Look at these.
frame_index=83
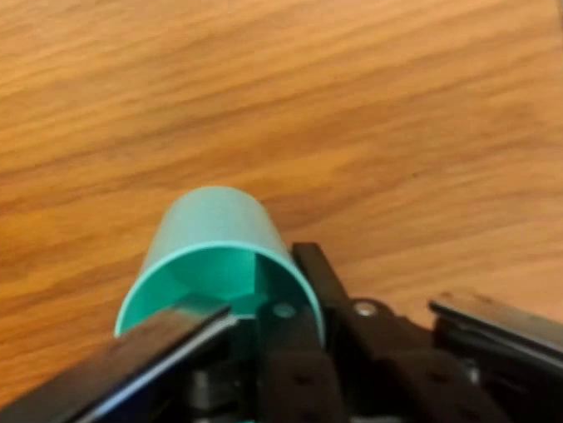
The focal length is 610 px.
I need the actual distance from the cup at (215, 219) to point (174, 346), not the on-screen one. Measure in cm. Approx. 5.9cm.
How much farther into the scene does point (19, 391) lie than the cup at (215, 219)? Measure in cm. Approx. 9.4cm.
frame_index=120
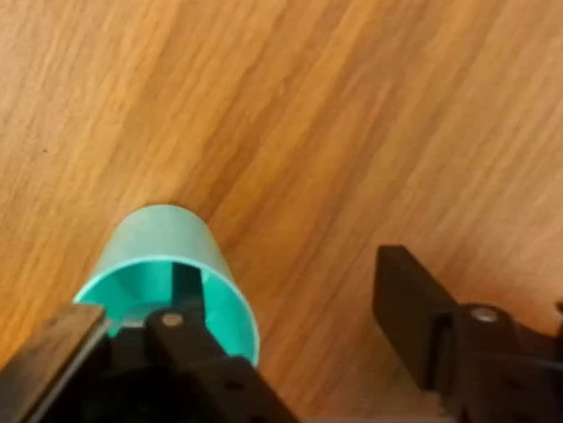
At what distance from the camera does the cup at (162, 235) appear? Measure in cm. Approx. 16.6cm.
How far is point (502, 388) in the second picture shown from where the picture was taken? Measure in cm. Approx. 10.2cm.
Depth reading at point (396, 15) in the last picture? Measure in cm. Approx. 19.9cm.
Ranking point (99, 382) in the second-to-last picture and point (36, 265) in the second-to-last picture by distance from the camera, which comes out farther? Point (36, 265) in the second-to-last picture.
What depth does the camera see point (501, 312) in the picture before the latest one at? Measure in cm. Approx. 13.1cm.
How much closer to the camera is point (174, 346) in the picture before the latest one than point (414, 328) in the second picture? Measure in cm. 4.2cm.
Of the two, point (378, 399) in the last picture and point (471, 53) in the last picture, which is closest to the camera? Point (471, 53) in the last picture.
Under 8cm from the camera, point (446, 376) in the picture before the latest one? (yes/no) No.
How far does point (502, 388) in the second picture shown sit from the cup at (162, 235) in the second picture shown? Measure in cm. Approx. 9.5cm.
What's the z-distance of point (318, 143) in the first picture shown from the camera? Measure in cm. Approx. 23.1cm.
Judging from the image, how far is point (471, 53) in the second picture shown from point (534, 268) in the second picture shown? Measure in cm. Approx. 7.9cm.
